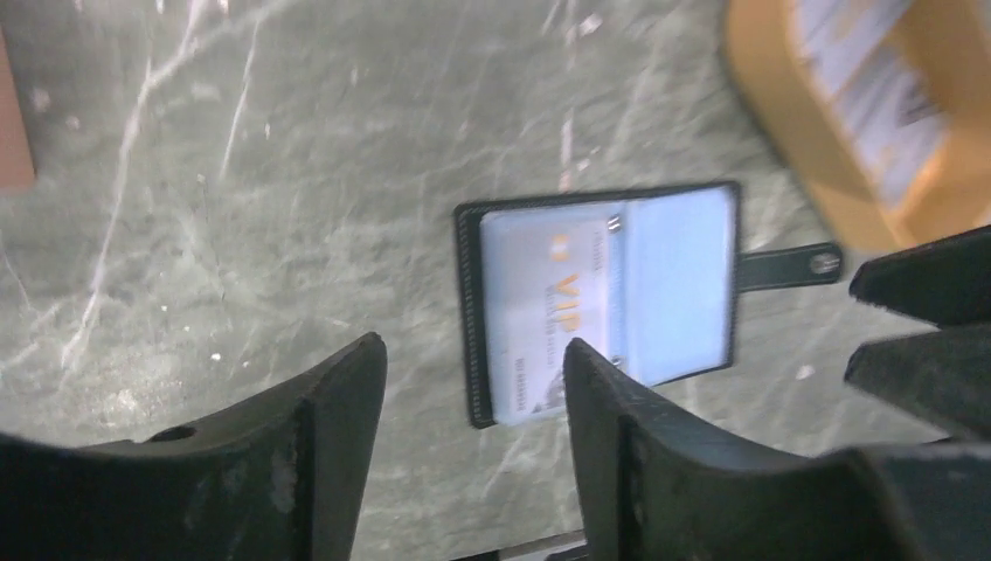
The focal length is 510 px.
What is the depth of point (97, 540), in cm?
4.6
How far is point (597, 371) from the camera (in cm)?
11.1
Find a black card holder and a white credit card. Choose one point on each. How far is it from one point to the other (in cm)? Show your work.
Black card holder: at (806, 265), depth: about 29.3 cm
White credit card: at (548, 303), depth: about 22.5 cm
Offset in the image plane: about 16.0 cm
Depth offset = 29.3 - 22.5 = 6.8 cm
Straight-line distance = sqrt(offset in the image plane^2 + depth offset^2) = sqrt(16.0^2 + 6.8^2) = 17.4 cm
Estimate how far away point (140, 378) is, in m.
0.189
